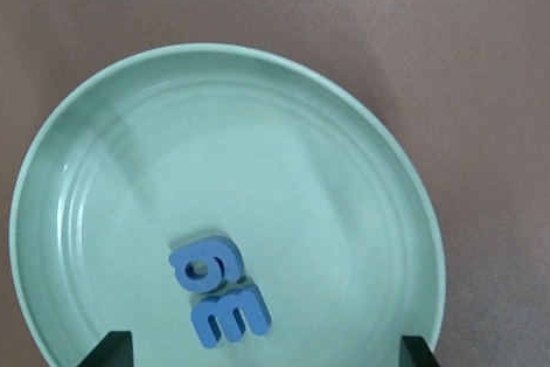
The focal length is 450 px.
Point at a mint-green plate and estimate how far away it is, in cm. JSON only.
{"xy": [187, 143], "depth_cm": 21.2}
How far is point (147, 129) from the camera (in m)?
0.211
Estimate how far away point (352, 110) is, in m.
0.176
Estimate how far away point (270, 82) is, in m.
0.190
